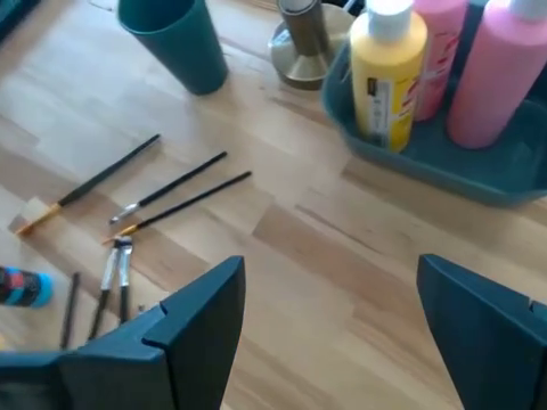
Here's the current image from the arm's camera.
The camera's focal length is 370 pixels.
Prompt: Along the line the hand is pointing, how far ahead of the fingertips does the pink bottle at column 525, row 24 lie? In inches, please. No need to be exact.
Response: 6 inches.

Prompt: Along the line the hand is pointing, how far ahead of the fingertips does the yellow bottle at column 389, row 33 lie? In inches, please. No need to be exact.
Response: 6 inches.

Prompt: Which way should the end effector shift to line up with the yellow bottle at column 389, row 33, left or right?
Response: Right.

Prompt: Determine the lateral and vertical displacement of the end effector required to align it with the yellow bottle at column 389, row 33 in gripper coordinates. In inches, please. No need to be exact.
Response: 2 inches right and 3 inches up.

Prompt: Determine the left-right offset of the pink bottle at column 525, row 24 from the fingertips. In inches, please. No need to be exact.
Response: 5 inches right.

